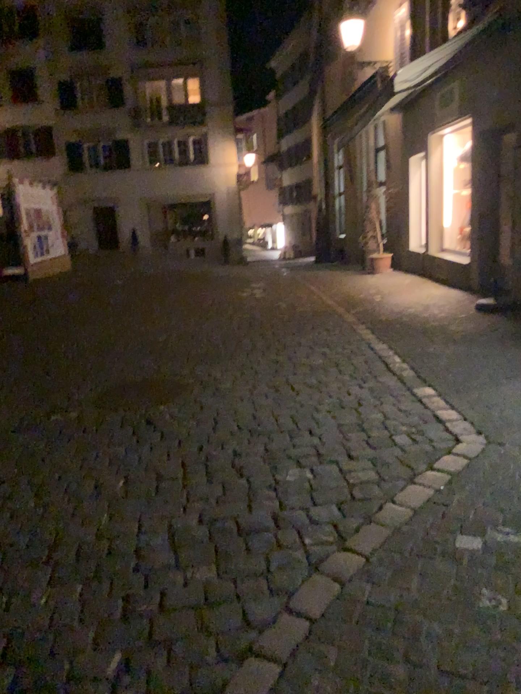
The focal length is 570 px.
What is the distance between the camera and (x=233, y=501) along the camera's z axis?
2.81 metres

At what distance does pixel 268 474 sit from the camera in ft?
10.1

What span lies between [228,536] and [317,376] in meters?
2.29

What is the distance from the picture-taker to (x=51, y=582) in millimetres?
2297

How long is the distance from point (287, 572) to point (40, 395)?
305 cm

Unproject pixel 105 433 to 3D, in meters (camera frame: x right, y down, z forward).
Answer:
(-1.00, 0.62, 3.75)

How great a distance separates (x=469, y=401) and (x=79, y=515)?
8.36ft

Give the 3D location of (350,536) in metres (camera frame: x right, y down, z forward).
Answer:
(0.39, 0.84, 2.44)

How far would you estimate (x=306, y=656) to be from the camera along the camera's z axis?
1.83 meters

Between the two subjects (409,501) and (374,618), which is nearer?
(374,618)

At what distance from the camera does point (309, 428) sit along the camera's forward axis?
143 inches

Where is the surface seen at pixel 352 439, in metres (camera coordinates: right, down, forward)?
(0.56, 0.60, 3.43)

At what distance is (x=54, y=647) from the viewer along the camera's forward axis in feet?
6.42

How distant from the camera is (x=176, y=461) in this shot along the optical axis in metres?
3.31

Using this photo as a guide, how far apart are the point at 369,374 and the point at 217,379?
124 centimetres

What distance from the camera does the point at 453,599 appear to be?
200cm

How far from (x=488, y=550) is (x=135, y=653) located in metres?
1.37

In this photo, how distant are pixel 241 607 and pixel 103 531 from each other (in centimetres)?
86

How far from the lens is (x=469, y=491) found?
2.72 m
